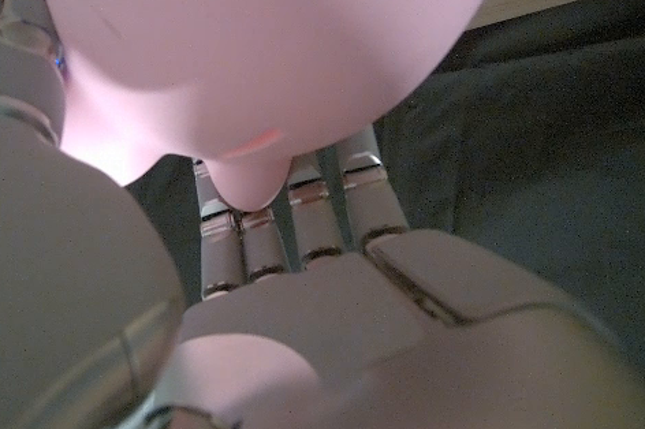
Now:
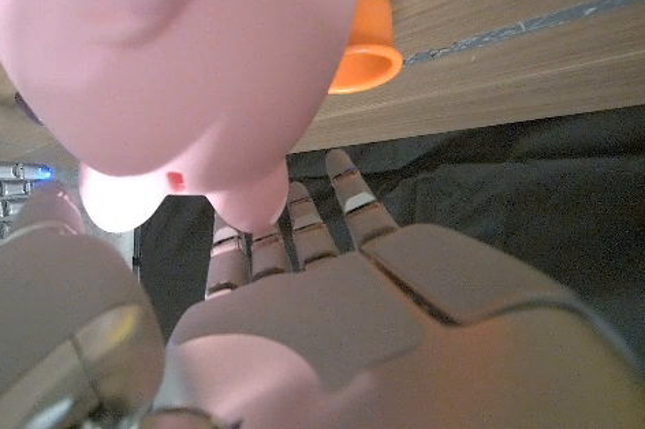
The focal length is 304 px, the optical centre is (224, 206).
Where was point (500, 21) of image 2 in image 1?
out of view
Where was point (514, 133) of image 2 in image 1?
[472, 39]
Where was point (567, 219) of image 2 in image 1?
[515, 116]
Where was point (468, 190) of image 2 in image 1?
[430, 100]
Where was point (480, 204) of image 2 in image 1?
[441, 112]
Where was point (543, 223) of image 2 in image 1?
[494, 122]
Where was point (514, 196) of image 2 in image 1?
[471, 100]
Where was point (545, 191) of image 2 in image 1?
[498, 93]
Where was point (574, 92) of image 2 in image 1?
out of view
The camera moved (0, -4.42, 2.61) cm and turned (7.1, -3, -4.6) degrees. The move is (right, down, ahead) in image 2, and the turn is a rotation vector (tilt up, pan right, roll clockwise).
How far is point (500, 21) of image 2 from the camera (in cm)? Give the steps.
Match in image 1: out of view, so can't triangulate
Depth by eye ≈ 20.4 cm
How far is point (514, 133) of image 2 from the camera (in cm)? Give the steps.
Match in image 1: (472, 39)
Lens distortion: small, but non-square pixels can throw off triangulation
Depth by eye ≈ 41.0 cm
